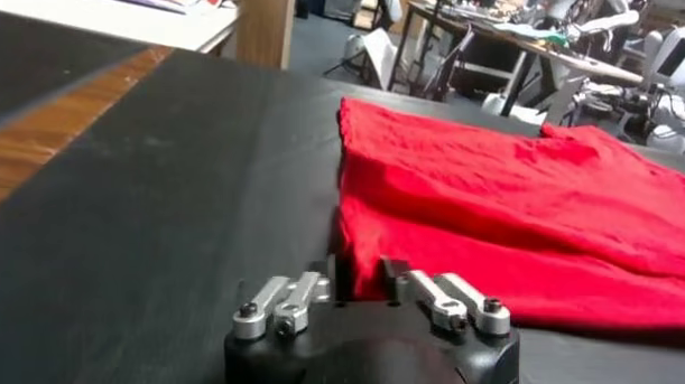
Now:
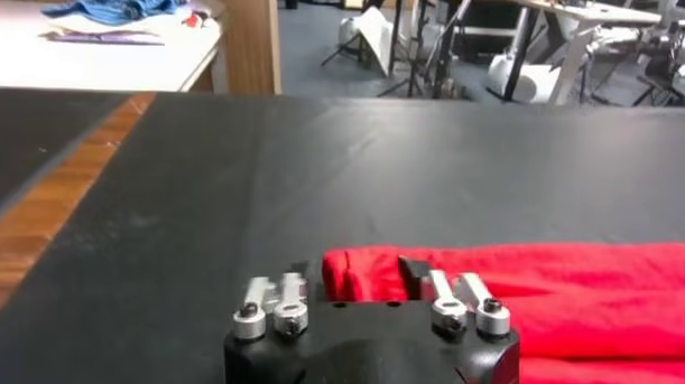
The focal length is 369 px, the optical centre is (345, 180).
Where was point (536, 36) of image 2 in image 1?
[530, 81]
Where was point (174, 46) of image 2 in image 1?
[193, 17]
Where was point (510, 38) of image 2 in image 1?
[506, 80]
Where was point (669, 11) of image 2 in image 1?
[651, 76]
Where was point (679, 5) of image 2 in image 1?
[660, 72]
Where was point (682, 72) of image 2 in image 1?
[656, 131]
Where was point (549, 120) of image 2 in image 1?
[529, 135]
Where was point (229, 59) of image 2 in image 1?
[239, 45]
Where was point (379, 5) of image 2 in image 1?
[387, 28]
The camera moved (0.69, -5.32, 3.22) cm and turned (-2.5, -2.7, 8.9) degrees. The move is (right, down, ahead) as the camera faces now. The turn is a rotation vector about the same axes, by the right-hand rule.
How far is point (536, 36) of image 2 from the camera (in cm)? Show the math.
Same point in image 1: (530, 81)
Lens distortion: small
With the camera's turn undone = (530, 81) rotated by (2.5, 2.7, -8.9) degrees = (535, 31)
Disparity in y = 31 − 36 = -5 px, too small to triangulate
Depth ≈ 282.7 cm
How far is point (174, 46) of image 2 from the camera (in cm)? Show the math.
Same point in image 1: (193, 17)
Lens distortion: small
With the camera's turn undone = (193, 17) rotated by (2.5, 2.7, -8.9) degrees = (186, 25)
Disparity in y = 25 − 46 = -21 px
Pixels from centre = 25 − 180 = -155 px
Depth = (focal length × move down − pixels from centre × move ahead) / disparity = (369 × (-5.32) − (-155) × 3.22) / (-21) = (-1963.08 − (-499.1)) / (-21) = -1463.98 / (-21) = 69.7 cm
